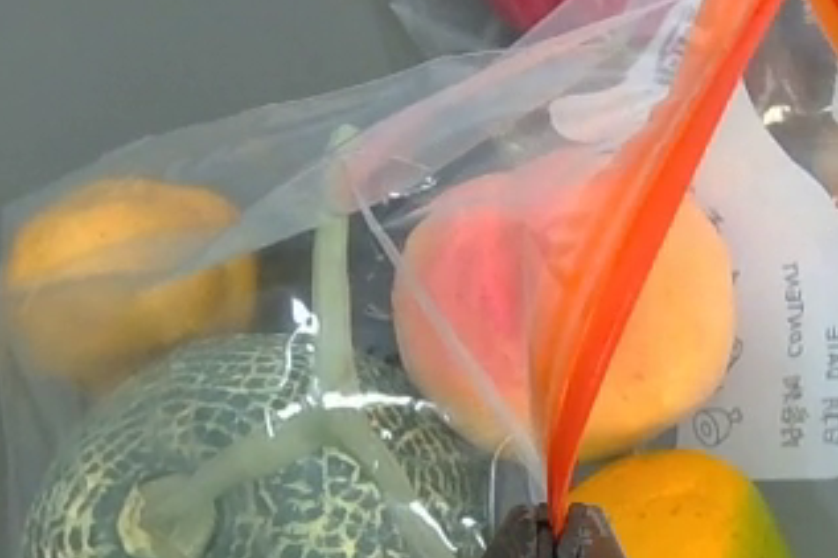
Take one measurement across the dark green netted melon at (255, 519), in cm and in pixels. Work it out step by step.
Actual size ≈ 10.2 cm
Endpoints: (27, 519), (479, 519)
Apparent size = 479 - 27 = 452 px
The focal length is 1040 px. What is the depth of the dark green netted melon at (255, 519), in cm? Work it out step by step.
Distance from the camera = focal length · actual size / apparent size = 1040 · 10.2 / 452 = 23.5 cm
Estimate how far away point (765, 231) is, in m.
0.22
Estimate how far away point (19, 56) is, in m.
0.36
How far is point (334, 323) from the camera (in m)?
0.23
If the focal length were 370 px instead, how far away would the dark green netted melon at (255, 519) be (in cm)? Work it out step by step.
Distance from the camera = focal length · actual size / apparent size = 370 · 10.2 / 452 = 8.3 cm
